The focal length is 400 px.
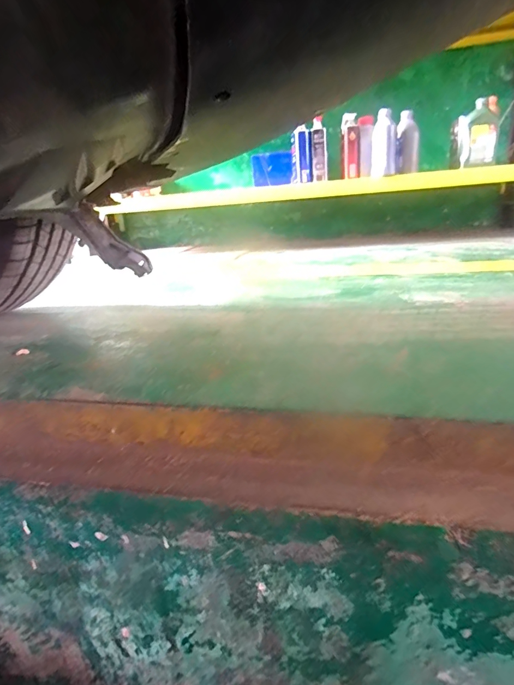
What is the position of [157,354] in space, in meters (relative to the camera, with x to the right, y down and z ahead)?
(-0.133, 0.016, 0.533)

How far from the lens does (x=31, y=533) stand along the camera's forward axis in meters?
0.416

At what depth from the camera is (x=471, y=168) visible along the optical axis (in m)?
1.333

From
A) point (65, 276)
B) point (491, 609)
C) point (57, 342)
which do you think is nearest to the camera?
point (491, 609)

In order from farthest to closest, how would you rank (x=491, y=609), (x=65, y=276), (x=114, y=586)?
1. (x=65, y=276)
2. (x=114, y=586)
3. (x=491, y=609)

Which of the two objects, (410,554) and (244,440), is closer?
(410,554)

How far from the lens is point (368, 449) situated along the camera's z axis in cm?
35.8

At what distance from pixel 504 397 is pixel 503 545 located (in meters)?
0.123

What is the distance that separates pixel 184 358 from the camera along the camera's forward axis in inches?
19.86

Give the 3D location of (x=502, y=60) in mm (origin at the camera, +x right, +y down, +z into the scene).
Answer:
(969, -1111, 1560)

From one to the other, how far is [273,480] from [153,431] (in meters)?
0.135

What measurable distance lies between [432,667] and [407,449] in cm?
19.1

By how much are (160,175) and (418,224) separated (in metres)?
1.548

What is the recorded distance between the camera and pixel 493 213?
67.62 inches

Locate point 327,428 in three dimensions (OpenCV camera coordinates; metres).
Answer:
(0.065, 0.080, 0.365)

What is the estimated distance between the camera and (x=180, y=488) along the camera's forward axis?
36.0cm

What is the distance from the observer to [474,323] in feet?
1.819

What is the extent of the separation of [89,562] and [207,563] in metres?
0.134

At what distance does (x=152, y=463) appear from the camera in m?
0.401

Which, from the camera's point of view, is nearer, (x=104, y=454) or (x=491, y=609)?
(x=491, y=609)

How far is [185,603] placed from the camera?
39.5 cm

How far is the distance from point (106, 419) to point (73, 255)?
156.0 centimetres
